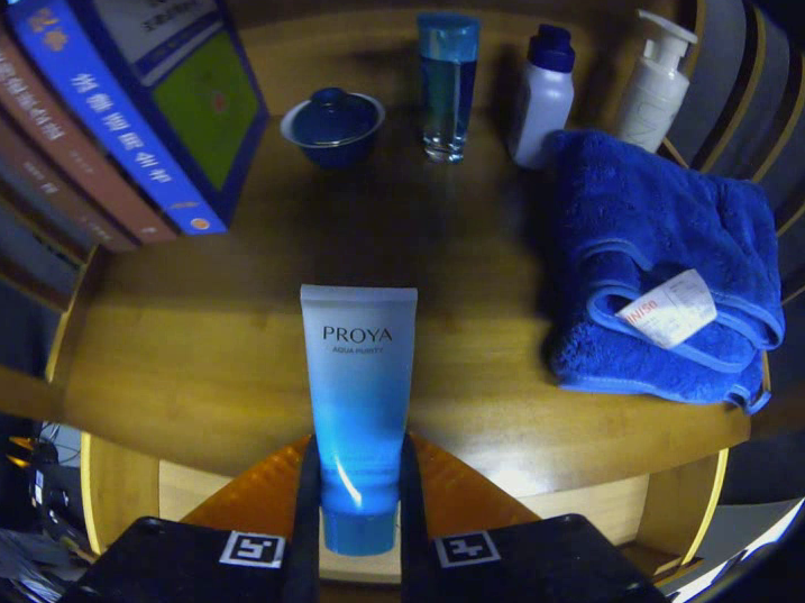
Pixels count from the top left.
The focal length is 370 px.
To push the white bottle at [648, 128] off the farther of the photo's left and right edges, which side of it do I poke, left or right?
Answer: Right
A gripper starting at the camera moves straight at a fixed speed. Which of the white bottle at [648, 128] or the tube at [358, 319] takes more time to reach?
Answer: The white bottle
Someone directly in front of the camera, looking back at it, wants to face the blue towel at [657, 221]. Should they turn left or right?
Answer: Left
Counting pixel columns from the left edge, does the tube sit in a lower-numbered column than the white bottle at [648, 128]?
Answer: Yes
Of the statements the white bottle at [648, 128] is nearer or the tube is nearer, regarding closeness to the lens, which one holds?
Answer: The tube is nearer
